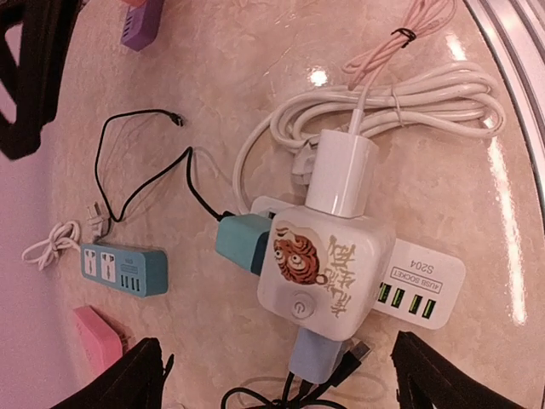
Operator: Sorting detections by x ascending, would the white power strip located at (422, 281) come after or before an object sitting exactly at the image centre?
Robot: after
Operator: In image coordinates where x increases rightward, what sign, negative or positive, does the horizontal displacement from the pink square adapter located at (100, 341) to the white power strip located at (422, 281) have?
Robot: positive
Operator: Where would you grab the pink square adapter located at (100, 341), its right or left side, to pull it out toward the nearest side edge of the image?
Robot: left
